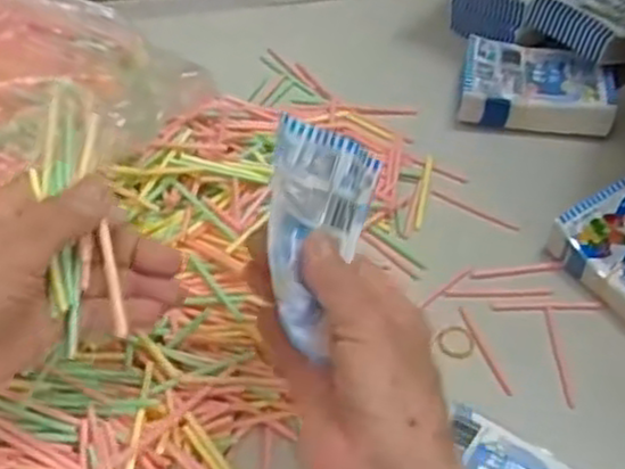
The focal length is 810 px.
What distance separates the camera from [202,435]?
422mm

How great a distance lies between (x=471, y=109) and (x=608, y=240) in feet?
0.479

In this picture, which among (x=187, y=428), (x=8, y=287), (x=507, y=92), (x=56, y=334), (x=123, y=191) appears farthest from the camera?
(x=507, y=92)

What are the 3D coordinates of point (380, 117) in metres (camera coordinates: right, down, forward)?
(0.050, -0.085, 0.589)

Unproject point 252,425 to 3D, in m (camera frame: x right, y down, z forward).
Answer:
(-0.032, 0.102, 0.435)

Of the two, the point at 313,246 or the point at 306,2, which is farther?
the point at 306,2

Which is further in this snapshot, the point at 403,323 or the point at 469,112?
the point at 469,112

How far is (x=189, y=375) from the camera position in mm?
433

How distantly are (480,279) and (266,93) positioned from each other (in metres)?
0.227

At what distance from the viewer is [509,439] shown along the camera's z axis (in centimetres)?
40.9

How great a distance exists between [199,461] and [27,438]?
8.6 cm

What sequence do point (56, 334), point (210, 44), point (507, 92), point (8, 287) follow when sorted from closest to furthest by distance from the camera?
point (8, 287)
point (56, 334)
point (507, 92)
point (210, 44)

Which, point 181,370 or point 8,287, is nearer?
point 8,287

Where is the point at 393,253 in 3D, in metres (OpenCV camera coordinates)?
(0.051, 0.012, 0.510)

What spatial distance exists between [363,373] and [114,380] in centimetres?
16.9

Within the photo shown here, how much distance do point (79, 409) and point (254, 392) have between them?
0.091 meters

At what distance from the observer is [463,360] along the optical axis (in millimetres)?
459

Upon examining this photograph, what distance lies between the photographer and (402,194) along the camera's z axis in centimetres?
53.9

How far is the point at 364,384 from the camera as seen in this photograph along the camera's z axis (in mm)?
312

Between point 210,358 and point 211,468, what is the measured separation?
6.3cm

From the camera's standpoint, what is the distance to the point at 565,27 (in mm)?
590

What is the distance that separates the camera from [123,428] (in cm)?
41.5

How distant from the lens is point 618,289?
46.1 centimetres
